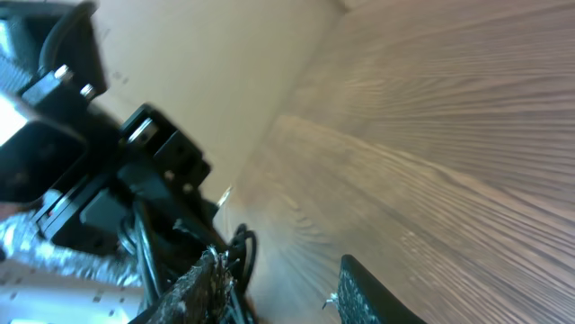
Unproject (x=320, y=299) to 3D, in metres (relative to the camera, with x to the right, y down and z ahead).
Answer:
(0.047, 0.184, 0.386)

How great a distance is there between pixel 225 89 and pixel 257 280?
589mm

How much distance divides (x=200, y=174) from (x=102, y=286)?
0.292 meters

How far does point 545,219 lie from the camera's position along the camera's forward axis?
23.0 cm

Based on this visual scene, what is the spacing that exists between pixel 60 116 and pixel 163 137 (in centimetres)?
7.1

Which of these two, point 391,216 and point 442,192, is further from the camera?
point 391,216

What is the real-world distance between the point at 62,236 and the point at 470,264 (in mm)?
309

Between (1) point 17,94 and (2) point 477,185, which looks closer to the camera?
(1) point 17,94

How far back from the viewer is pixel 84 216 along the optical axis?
0.522ft

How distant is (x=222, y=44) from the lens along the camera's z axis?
2.866 feet

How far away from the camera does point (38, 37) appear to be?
6.87 inches

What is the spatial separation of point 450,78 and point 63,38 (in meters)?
0.423

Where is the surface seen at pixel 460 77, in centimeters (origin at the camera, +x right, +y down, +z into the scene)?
(23.0, -10.8, 38.0)

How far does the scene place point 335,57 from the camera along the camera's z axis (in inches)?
31.37

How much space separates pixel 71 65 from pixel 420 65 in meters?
0.462

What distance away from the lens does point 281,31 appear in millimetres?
913

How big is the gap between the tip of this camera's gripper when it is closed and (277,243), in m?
0.471

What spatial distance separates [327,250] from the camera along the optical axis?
16.66 inches

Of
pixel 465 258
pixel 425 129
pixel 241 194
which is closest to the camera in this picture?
pixel 465 258

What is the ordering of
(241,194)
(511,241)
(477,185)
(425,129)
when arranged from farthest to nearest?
(241,194), (425,129), (477,185), (511,241)

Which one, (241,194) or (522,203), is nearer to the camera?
(522,203)

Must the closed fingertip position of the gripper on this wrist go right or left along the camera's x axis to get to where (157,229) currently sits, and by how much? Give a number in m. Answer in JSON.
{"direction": "left", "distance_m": 0.069}

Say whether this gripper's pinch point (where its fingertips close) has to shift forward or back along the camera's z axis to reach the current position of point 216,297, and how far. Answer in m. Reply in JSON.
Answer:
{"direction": "back", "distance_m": 0.018}

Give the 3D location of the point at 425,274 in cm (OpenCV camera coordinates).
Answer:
(13.8, 11.3, 28.6)

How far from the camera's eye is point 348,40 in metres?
0.784

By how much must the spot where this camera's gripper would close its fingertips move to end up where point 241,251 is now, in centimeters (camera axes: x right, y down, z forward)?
(-2.7, 2.2, 8.9)

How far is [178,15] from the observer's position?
82.2 centimetres
